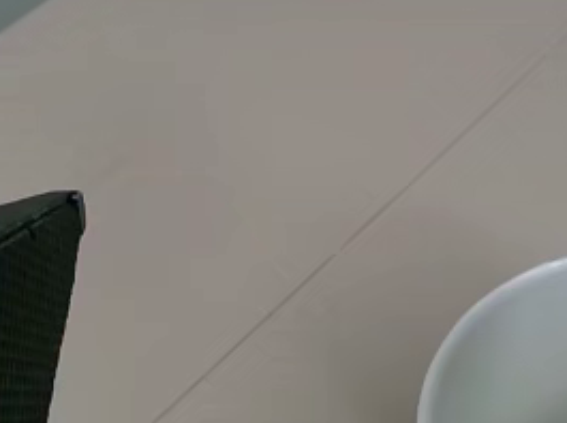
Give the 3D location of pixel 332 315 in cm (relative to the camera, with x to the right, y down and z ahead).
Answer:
(1.8, 3.8, 31.4)

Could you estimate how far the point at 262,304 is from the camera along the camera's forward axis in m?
0.324

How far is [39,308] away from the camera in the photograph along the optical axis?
8.7 centimetres

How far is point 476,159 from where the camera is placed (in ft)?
1.132

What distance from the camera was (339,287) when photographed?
1.054ft

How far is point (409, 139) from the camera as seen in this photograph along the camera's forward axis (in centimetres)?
36.0

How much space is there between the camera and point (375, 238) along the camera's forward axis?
332mm

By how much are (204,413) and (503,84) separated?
18.9 centimetres

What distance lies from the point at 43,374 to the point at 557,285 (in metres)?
0.123

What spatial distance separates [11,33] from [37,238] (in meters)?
0.501

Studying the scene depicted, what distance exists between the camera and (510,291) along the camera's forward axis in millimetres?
180

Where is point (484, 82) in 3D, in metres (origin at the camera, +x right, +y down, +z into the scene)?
(0.088, -0.057, 0.369)

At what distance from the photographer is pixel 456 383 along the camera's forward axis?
6.93 inches

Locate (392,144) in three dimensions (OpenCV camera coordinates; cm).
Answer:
(4.6, -2.9, 36.0)

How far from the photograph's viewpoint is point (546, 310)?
7.22 inches

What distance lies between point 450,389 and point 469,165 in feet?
0.601
